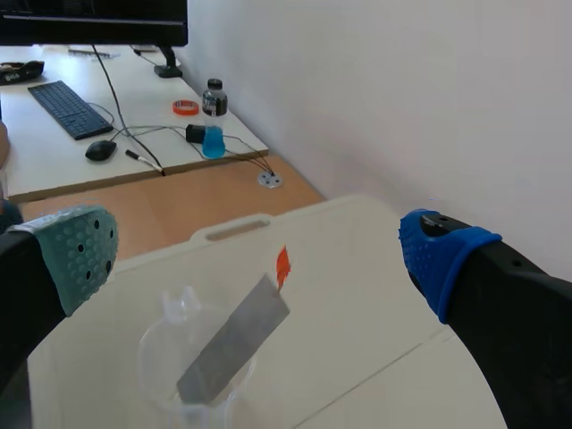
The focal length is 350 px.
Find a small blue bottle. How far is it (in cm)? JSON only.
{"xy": [215, 102], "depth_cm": 93.9}
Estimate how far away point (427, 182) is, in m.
0.70
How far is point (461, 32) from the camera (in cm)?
56.6
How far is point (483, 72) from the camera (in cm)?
55.6
